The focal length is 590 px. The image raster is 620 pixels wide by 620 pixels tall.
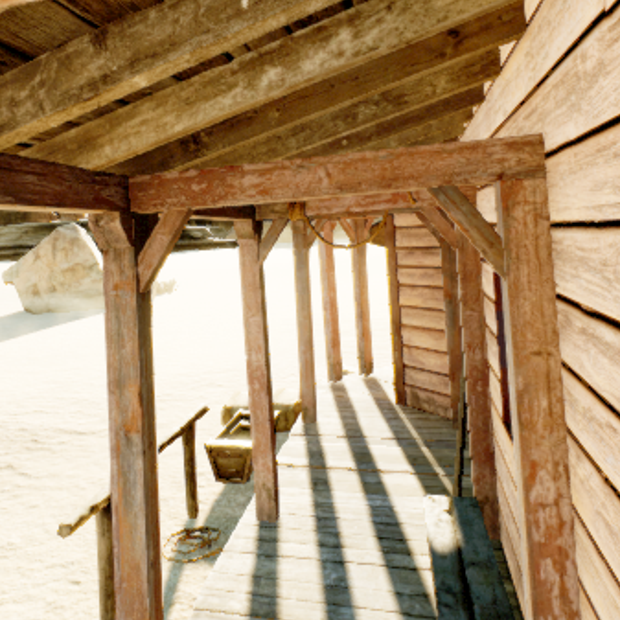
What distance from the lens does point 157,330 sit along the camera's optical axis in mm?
18784

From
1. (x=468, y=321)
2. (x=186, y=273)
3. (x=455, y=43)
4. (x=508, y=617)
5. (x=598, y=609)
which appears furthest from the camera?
(x=186, y=273)

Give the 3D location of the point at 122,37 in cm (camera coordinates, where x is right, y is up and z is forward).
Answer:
(-53, 78, 152)

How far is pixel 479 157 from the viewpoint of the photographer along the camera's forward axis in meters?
2.43

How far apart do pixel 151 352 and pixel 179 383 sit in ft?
30.4

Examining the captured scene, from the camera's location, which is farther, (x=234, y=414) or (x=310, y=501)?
(x=234, y=414)

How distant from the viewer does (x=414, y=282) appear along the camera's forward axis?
8180mm

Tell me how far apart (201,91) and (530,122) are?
142cm

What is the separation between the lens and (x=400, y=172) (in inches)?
97.9

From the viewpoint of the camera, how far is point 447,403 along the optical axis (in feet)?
26.4

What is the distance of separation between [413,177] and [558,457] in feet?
3.99

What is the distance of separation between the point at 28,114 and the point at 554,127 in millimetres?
1824

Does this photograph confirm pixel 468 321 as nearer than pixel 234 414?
Yes

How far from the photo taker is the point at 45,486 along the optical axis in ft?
23.5

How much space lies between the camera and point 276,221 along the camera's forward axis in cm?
510

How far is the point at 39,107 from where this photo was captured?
1592 millimetres

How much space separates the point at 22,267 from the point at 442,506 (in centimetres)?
2497

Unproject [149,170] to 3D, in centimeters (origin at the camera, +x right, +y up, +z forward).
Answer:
(-82, 71, 282)

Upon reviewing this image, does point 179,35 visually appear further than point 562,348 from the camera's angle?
No

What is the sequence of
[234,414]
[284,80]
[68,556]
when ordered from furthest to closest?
[234,414] > [68,556] > [284,80]

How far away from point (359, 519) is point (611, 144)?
14.5 feet

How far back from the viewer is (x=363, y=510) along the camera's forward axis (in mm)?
5628

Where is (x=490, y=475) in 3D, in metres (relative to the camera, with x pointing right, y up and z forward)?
(1.35, -1.22, 5.10)
